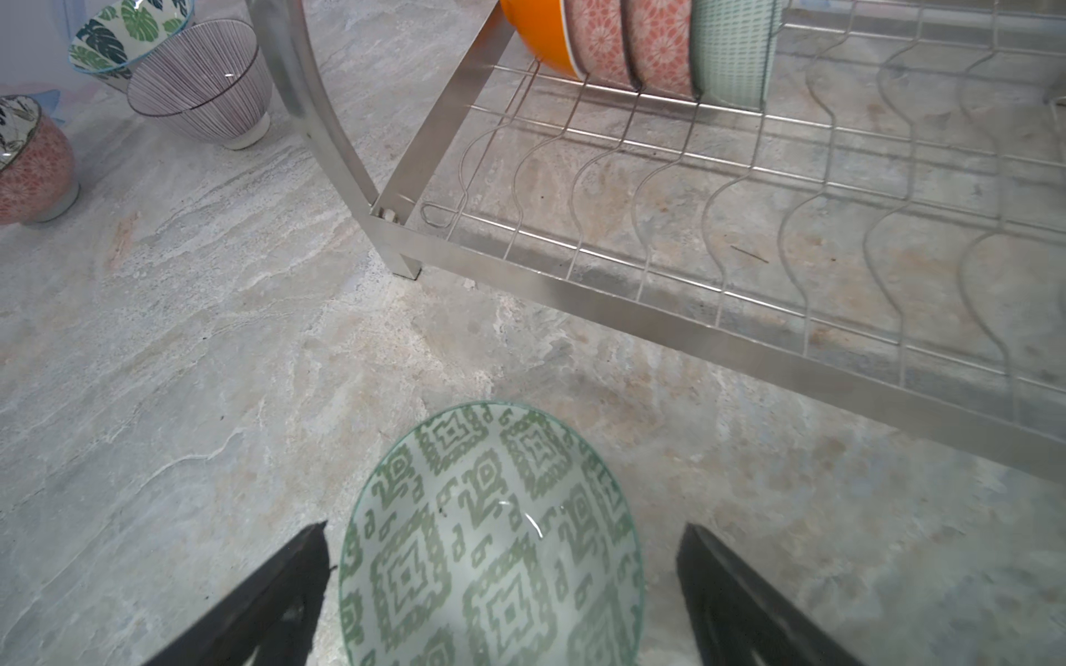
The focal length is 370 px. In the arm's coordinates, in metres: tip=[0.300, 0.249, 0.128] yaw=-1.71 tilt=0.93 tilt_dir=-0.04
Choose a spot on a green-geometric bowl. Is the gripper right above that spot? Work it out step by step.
Green-geometric bowl: at (491, 537)
Going straight down, the gripper lands at: (529, 536)
Gap right in the image ≈ -0.021 m
Gap up in the image ≈ -0.001 m
Image right, in the arm's axes = (cos(yaw), sin(yaw)) = (cos(-1.71), sin(-1.71)) = (-0.139, -0.990)
Image up, in the arm's axes = (-sin(yaw), cos(yaw)) = (0.990, -0.139)
Move = gap right × image right + gap up × image up = -0.021 × (-0.139, -0.990) + (-0.001) × (0.990, -0.139) = (0.002, 0.021) m
New position = tip + move = (0.300, 0.249) + (0.002, 0.021) = (0.302, 0.270) m
Distance to move = √(0.002² + 0.021²) = 0.021 m
Lined up (within 0.02 m)? 0.021 ≥ 0.02, so no
